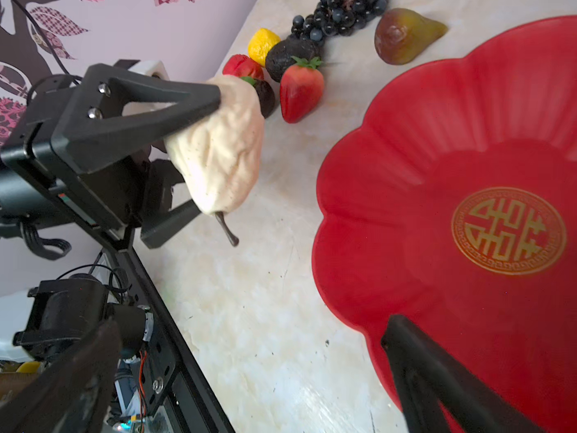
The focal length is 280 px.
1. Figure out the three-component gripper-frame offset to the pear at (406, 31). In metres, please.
The pear at (406, 31) is 0.154 m to the right, 0.086 m up and 0.251 m forward.
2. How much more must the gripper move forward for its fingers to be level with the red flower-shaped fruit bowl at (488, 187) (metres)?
0.127 m in the pointing direction.
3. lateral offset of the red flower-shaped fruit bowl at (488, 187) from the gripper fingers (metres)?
Roughly 0.181 m to the right for the red flower-shaped fruit bowl at (488, 187).
